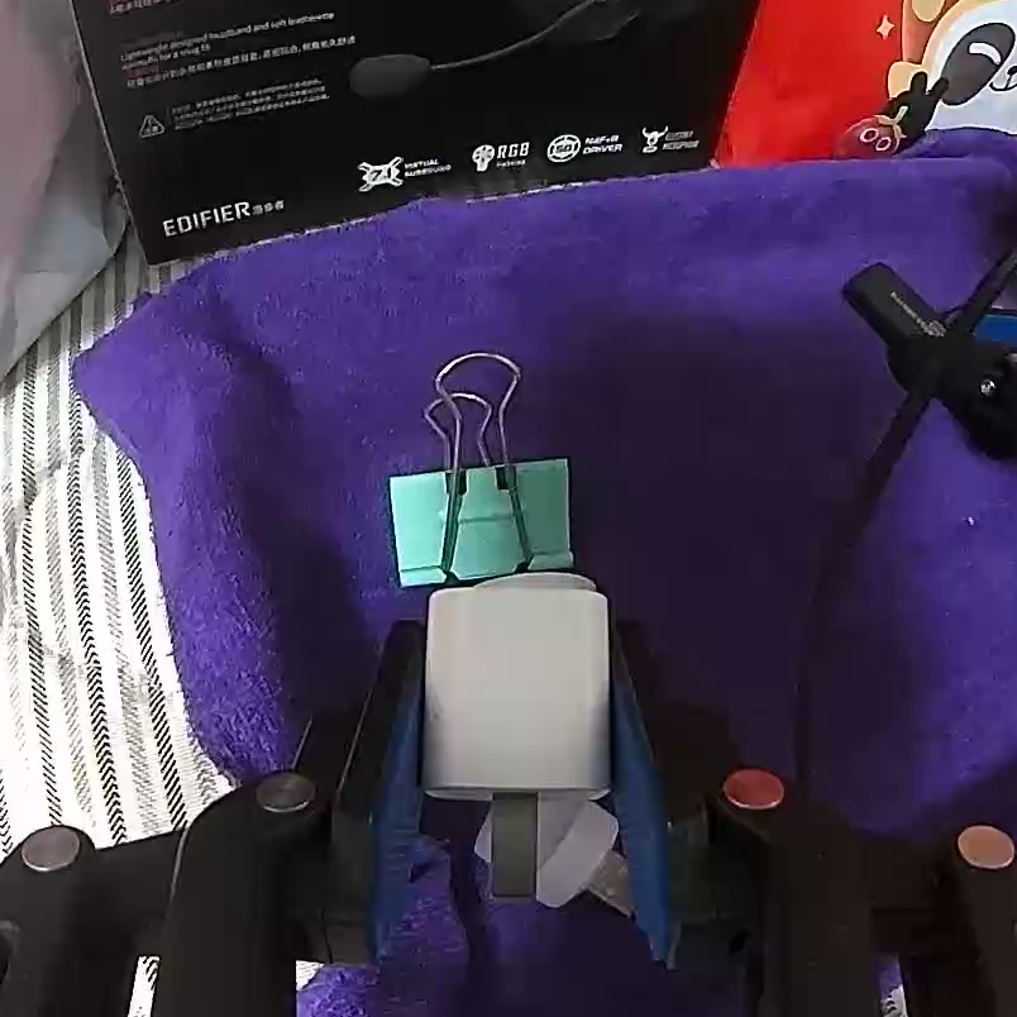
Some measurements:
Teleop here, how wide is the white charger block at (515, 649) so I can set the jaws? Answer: Somewhere near 1.0 inches.
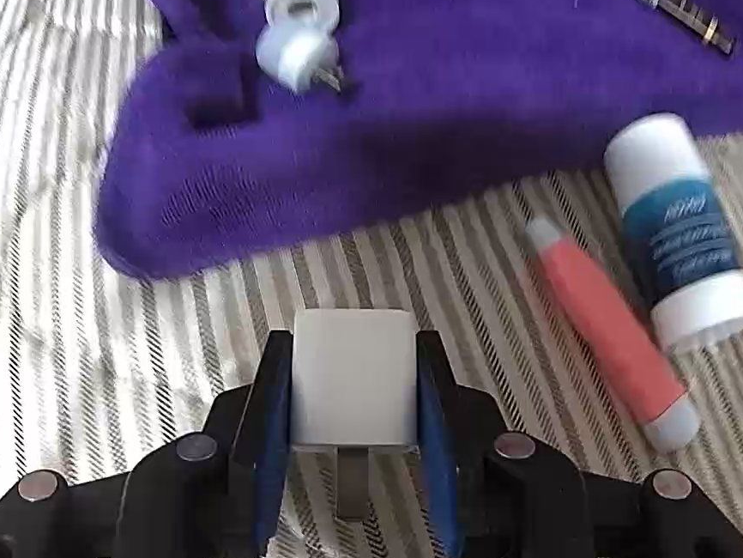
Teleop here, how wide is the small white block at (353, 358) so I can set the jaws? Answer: Somewhere near 1.0 inches.
